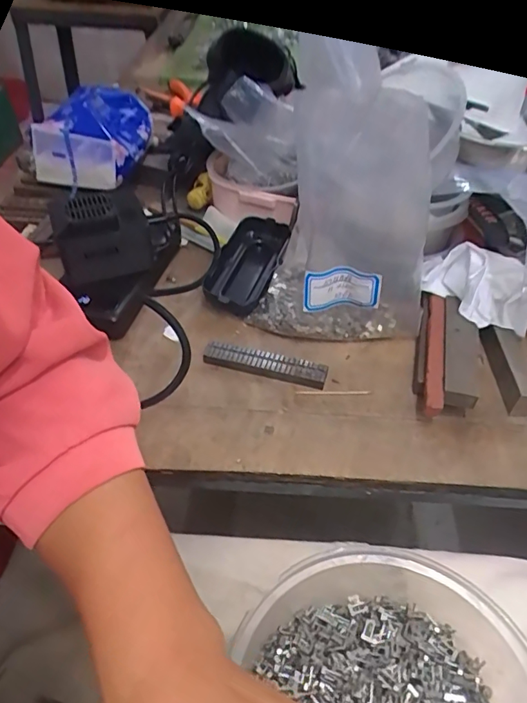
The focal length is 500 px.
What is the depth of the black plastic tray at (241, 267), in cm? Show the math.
Endpoints: (272, 219), (223, 309)
Physical size ≈ 9.5 cm
Apparent size = √((272 - 223)² + (309 - 219)²) = 102 px
Depth = focal length · physical size / apparent size = 500 · 9.5 / 102 = 46.6 cm
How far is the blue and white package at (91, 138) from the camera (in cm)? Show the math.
Endpoints: (31, 135), (152, 135)
Physical size ≈ 13.1 cm
Apparent size = 152 - 31 = 121 px
Depth = focal length · physical size / apparent size = 500 · 13.1 / 121 = 54.1 cm
